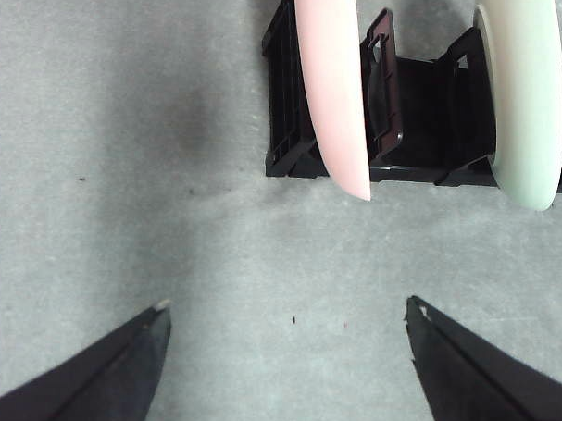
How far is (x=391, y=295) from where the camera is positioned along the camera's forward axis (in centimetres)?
34.7

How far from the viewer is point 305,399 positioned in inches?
12.10

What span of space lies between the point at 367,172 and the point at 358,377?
0.587ft

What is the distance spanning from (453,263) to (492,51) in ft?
0.596

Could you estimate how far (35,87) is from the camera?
11.75 inches

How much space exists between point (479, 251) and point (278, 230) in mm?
191

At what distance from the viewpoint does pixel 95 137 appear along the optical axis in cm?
30.3

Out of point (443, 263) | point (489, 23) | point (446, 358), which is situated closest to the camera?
point (446, 358)

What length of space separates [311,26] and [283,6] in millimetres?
137

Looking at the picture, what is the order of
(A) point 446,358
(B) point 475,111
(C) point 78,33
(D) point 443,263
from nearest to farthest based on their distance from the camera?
(A) point 446,358, (C) point 78,33, (B) point 475,111, (D) point 443,263

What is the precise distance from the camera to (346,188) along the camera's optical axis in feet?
0.793

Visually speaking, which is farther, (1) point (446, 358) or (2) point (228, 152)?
(2) point (228, 152)

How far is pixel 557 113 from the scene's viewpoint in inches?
9.42

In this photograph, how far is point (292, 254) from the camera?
12.94 inches

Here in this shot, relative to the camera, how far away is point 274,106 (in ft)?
1.107

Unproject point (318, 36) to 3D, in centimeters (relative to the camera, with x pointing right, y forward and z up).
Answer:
(1.7, 18.9, 7.8)

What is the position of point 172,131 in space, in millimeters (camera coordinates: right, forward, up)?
(-82, 321, 60)

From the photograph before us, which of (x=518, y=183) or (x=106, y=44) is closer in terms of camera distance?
(x=518, y=183)

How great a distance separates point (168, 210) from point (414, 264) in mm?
208

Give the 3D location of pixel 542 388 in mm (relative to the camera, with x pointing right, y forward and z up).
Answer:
(47, 75, -32)

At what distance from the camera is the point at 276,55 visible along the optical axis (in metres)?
0.338

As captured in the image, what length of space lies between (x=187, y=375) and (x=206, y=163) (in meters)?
0.153

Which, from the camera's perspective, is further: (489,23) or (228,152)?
(228,152)
